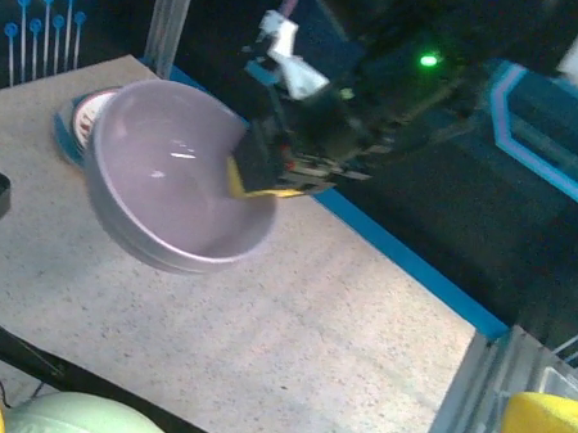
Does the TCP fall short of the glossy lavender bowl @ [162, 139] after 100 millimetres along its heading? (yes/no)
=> yes
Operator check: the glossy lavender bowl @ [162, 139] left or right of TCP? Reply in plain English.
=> Compared with the jaws, the glossy lavender bowl @ [162, 139] is off to the left.
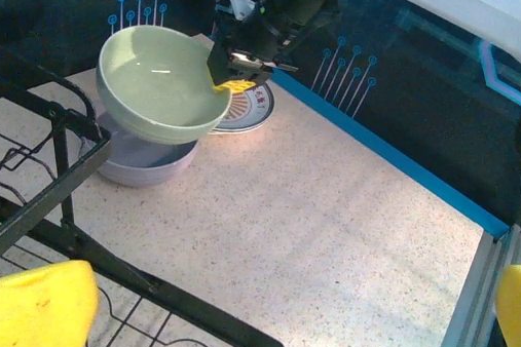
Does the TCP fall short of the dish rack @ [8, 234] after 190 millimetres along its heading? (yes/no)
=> no
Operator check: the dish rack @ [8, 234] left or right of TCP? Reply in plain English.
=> Compared with the jaws, the dish rack @ [8, 234] is off to the left.
